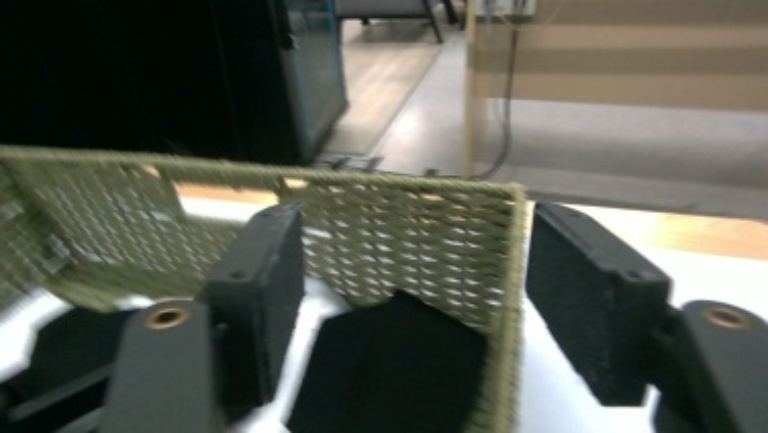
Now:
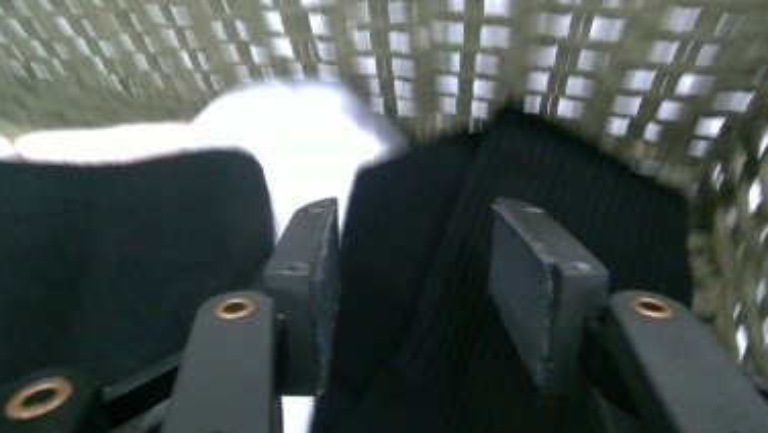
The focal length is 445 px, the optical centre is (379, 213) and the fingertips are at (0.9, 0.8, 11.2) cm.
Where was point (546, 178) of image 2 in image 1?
[418, 326]
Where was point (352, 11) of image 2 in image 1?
[323, 247]
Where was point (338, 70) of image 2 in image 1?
[319, 272]
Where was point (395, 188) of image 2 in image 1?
[341, 329]
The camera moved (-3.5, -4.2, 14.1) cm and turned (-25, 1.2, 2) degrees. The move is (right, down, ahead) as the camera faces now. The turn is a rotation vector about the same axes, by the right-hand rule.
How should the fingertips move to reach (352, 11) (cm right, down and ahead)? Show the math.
Same point in image 1: (323, 247)
Lens distortion: small
Without the rotation = (323, 247) rotated by (25, -1.2, -2) degrees = (307, 48)
Shift in x = 307 − 352 = -45 px
Pixels from centre = 307 − 379 = -72 px
Depth = (focal length × move right − pixels from centre × move ahead) / shift = (445 × (-3.5) − (-72) × 14.1) / (-45) = (-1557.5 − (-1015.2)) / (-45) = -542.3 / (-45) = 12.1 cm
Right of the camera = (x − centre x) × depth / focal length = (352 − 379) × 12.1 / 445 = -0.7 cm
Down from the camera = (y − centre y) × depth / focal length = (11 − 213) × 12.1 / 445 = -5.5 cm
Offset = (right, down, depth) − fingertips = (-0.7, -5.5, 12.1) − (0.9, 0.8, 11.2) = (-1.6, -6.3, 0.9) cm
Would the fingertips close on that exact spot? no
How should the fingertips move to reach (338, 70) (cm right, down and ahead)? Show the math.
Same point in image 1: (319, 272)
Lens distortion: small, but the point shifts too little to triangulate reliably
Depth by eye ≈ 15.2 cm
Right of the camera = (x − centre x) × depth / focal length = (338 − 379) × 15.2 / 445 = -1.4 cm
Down from the camera = (y − centre y) × depth / focal length = (70 − 213) × 15.2 / 445 = -4.9 cm
Offset = (right, down, depth) − fingertips = (-1.4, -4.9, 15.2) − (0.9, 0.8, 11.2) = (-2.3, -5.7, 4.0) cm
Would the fingertips close on that exact spot? no
